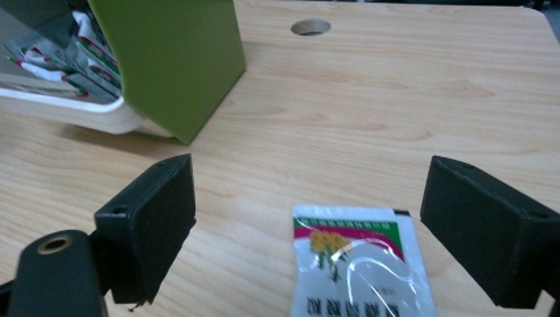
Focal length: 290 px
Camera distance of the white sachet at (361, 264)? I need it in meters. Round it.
0.15 m

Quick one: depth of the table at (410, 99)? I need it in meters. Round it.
0.24 m

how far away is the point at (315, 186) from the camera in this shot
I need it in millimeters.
192 mm

